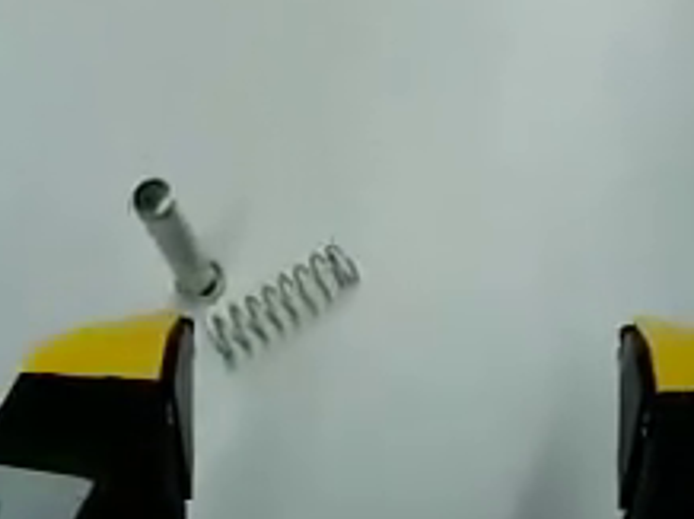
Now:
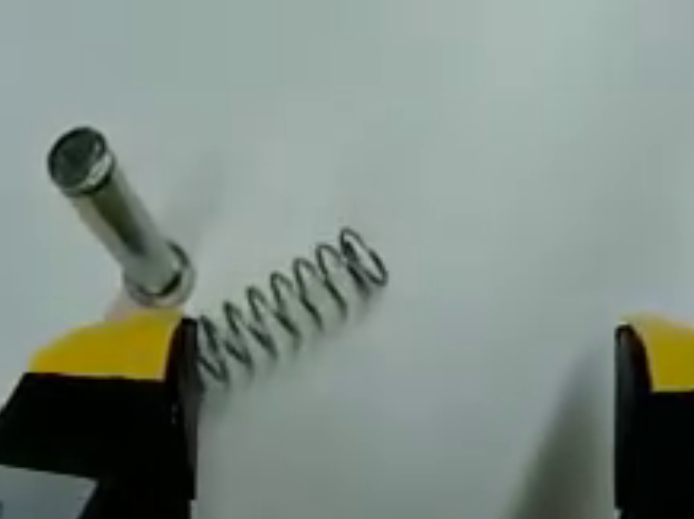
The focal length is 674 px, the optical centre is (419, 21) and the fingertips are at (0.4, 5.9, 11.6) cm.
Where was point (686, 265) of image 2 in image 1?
[647, 270]
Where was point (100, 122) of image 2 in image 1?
[160, 172]
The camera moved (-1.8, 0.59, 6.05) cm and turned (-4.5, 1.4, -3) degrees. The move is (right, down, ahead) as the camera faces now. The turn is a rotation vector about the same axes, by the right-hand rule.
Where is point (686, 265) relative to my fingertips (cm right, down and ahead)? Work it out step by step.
Match in image 1: (647, 270)
Lens distortion: too large to triangulate
Estimated depth ≈ 15.2 cm
Right of the camera ≈ 6.7 cm
Down from the camera ≈ 6.1 cm
Offset = (right, down, depth) - fingertips = (6.7, 6.1, 15.2) - (0.4, 5.9, 11.6) = (6.3, 0.2, 3.6) cm
Between the fingers? no
